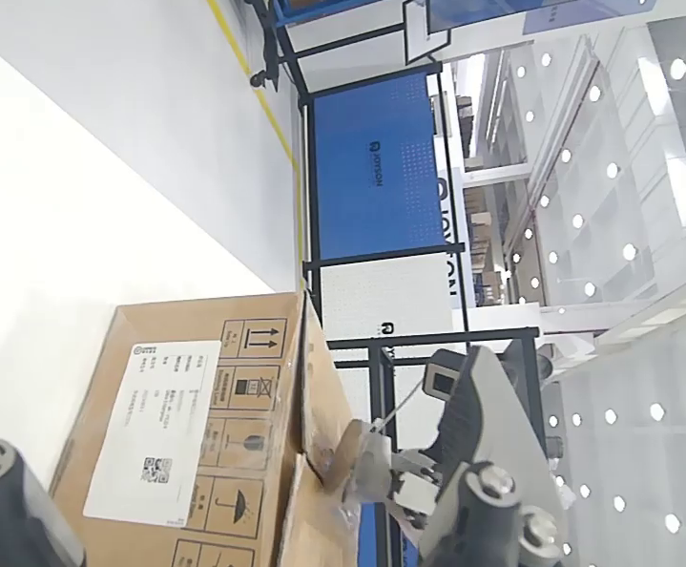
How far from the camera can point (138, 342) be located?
1.026 feet

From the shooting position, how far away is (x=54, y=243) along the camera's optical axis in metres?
0.289

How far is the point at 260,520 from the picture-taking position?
0.228 metres

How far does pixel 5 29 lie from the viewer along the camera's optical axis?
3.139 feet

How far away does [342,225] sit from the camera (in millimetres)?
3532

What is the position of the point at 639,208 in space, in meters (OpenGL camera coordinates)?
(2.780, 0.693, -4.923)

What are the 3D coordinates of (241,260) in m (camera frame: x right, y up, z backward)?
(-0.505, 0.122, -2.292)

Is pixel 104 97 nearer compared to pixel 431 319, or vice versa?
pixel 104 97

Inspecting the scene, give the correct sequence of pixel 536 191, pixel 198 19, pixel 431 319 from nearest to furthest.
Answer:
pixel 198 19 → pixel 431 319 → pixel 536 191

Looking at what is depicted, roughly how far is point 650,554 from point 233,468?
20.258ft

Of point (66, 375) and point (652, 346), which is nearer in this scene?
point (66, 375)

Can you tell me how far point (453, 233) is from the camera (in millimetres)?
3353

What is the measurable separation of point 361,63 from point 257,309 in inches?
147.09

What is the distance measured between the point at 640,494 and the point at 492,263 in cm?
290.0

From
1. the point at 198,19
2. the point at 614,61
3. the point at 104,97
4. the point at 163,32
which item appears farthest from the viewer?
the point at 614,61

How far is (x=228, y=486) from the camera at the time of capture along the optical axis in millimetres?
240

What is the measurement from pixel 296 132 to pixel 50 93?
2.639 metres

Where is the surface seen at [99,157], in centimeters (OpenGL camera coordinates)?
(-19.7, 10.6, -35.5)

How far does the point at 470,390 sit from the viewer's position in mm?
119

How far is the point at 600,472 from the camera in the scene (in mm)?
5498

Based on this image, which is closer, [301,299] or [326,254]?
[301,299]

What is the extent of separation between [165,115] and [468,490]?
184.0 centimetres

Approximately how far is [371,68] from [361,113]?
1.045ft
